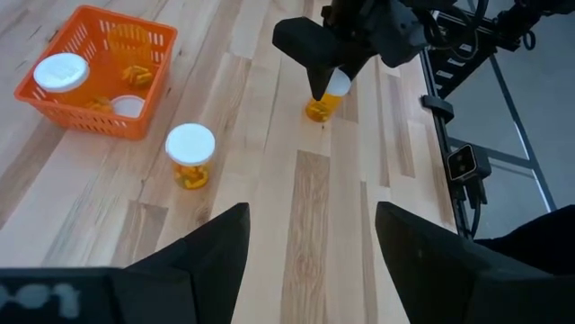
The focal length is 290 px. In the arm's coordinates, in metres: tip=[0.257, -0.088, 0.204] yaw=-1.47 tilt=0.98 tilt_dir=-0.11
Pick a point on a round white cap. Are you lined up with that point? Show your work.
Round white cap: pixel (340, 82)
Going straight down, the gripper lands at: (235, 304)
Error right in the picture ≈ 0.097 m
Error up in the picture ≈ 0.255 m
Picture right, in the arm's axes = (cos(yaw), sin(yaw)) = (cos(-1.47), sin(-1.47)) = (0.101, -0.995)
Picture up, in the arm's axes = (-sin(yaw), cos(yaw)) = (0.995, 0.101)
Move = error right × picture right + error up × picture up = 0.097 × (0.101, -0.995) + 0.255 × (0.995, 0.101) = (0.264, -0.071) m
New position = tip + move = (0.257, -0.088) + (0.264, -0.071) = (0.521, -0.159) m
Distance to move = √(0.264² + (-0.071)²) = 0.273 m
Lined up (within 0.02 m)? 0.273 ≥ 0.02, so no
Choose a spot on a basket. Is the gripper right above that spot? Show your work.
Basket: pixel (81, 39)
Going straight down, the gripper lands at: (235, 304)
Error right in the picture ≈ -0.217 m
Error up in the picture ≈ 0.267 m
Picture right, in the arm's axes = (cos(yaw), sin(yaw)) = (cos(-1.47), sin(-1.47)) = (0.101, -0.995)
Picture up, in the arm's axes = (-sin(yaw), cos(yaw)) = (0.995, 0.101)
Move = error right × picture right + error up × picture up = -0.217 × (0.101, -0.995) + 0.267 × (0.995, 0.101) = (0.244, 0.243) m
New position = tip + move = (0.257, -0.088) + (0.244, 0.243) = (0.501, 0.155) m
Distance to move = √(0.244² + 0.243²) = 0.344 m
Lined up (within 0.02 m)? 0.344 ≥ 0.02, so no
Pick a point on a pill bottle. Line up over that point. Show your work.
Pill bottle: pixel (190, 142)
Going straight down, the gripper lands at: (235, 304)
Error right in the picture ≈ -0.066 m
Error up in the picture ≈ 0.127 m
Picture right, in the arm's axes = (cos(yaw), sin(yaw)) = (cos(-1.47), sin(-1.47)) = (0.101, -0.995)
Picture up, in the arm's axes = (-sin(yaw), cos(yaw)) = (0.995, 0.101)
Move = error right × picture right + error up × picture up = -0.066 × (0.101, -0.995) + 0.127 × (0.995, 0.101) = (0.120, 0.078) m
New position = tip + move = (0.257, -0.088) + (0.120, 0.078) = (0.377, -0.010) m
Distance to move = √(0.120² + 0.078²) = 0.143 m
Lined up before moving (within 0.02 m)? 0.143 ≥ 0.02, so no
